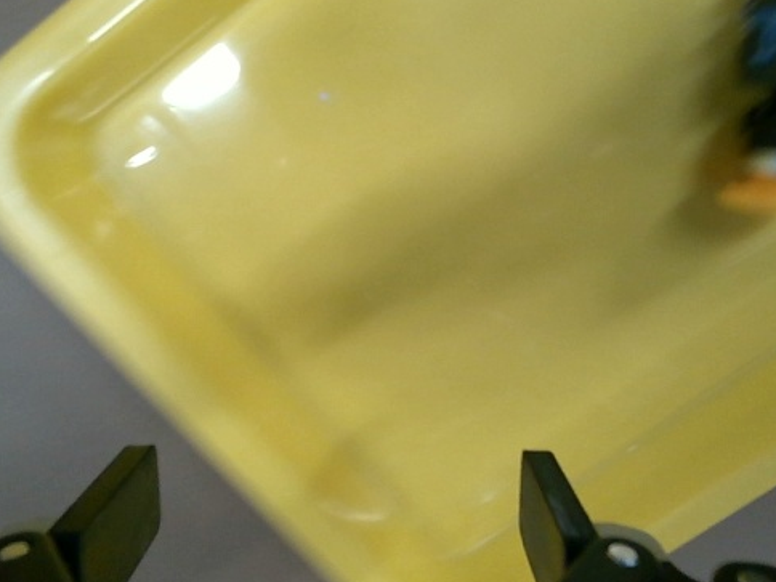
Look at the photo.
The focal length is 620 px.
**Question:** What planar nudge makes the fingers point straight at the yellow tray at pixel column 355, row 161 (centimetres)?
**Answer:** right: 0.1 cm / up: 7.9 cm

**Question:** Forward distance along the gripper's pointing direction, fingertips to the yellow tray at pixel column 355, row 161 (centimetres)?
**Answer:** 5.7 cm

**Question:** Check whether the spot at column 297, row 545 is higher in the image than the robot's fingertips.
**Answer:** no

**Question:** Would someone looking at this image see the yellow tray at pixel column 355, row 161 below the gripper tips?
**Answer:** no

